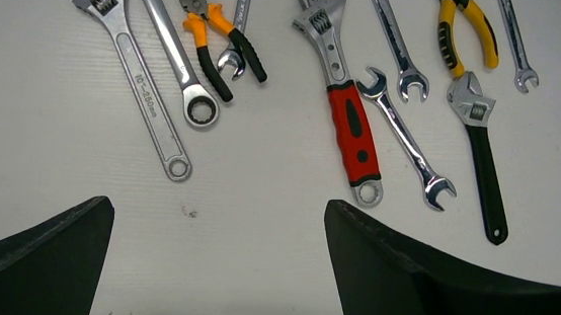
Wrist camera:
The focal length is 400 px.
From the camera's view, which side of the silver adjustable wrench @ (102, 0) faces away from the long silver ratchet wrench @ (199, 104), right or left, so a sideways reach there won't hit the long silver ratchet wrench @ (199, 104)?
left
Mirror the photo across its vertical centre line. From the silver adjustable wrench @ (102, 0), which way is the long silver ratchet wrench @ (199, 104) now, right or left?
left
